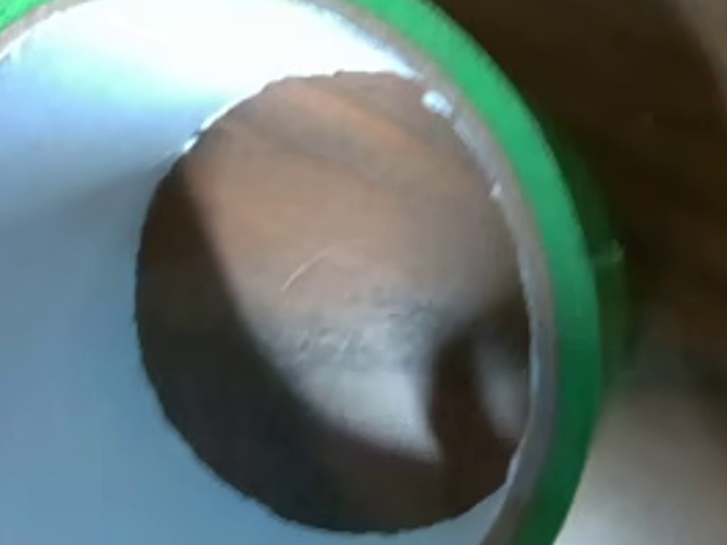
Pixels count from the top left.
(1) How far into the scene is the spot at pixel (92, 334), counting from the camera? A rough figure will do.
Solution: It's about 15 centimetres away.
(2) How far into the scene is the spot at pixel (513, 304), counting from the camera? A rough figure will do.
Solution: It's about 14 centimetres away.
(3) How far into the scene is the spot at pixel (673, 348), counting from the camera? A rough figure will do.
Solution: It's about 13 centimetres away.
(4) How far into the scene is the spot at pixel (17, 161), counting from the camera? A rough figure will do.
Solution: It's about 13 centimetres away.
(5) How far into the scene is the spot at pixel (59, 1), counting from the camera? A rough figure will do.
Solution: It's about 10 centimetres away.
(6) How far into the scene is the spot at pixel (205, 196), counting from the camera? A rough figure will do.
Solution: It's about 16 centimetres away.
